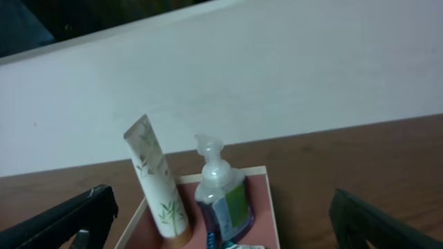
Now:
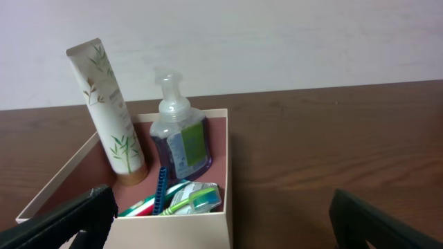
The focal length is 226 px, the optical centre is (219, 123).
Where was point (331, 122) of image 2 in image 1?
[373, 166]
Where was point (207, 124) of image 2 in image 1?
[247, 182]
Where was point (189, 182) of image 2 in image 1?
[236, 246]
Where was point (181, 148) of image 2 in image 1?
[225, 211]
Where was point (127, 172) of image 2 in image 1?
[173, 236]
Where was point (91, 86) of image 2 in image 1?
[143, 161]
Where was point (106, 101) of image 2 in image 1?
[155, 172]
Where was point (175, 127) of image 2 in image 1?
[219, 192]
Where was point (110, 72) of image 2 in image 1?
[156, 143]
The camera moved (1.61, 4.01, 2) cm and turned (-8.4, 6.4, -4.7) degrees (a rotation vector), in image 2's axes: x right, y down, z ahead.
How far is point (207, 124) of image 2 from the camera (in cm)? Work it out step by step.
Same point in image 1: (247, 182)
Lens distortion: small
Corrected for the turn = (247, 182) rotated by (8.4, -6.4, 4.7) degrees = (218, 148)
Shift in y = 148 − 124 = 24 px
Pixels from centre = 148 − 123 = 25 px
Depth = (focal length × move down − pixels from centre × move ahead) ÷ shift = (226 × 4.01 − 25 × 2) ÷ 24 = (906.26 − 50) ÷ 24 = 856.26 ÷ 24 = 35.7 cm
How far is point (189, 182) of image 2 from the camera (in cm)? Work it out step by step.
Same point in image 1: (236, 246)
Lens distortion: small
Corrected for the turn = (236, 246) rotated by (8.4, -6.4, 4.7) degrees = (202, 206)
Shift in y = 206 − 182 = 24 px
Pixels from centre = 206 − 123 = 83 px
Depth = (focal length × move down − pixels from centre × move ahead) ÷ shift = (226 × 4.01 − 83 × 2) ÷ 24 = (906.26 − 166) ÷ 24 = 740.26 ÷ 24 = 30.8 cm
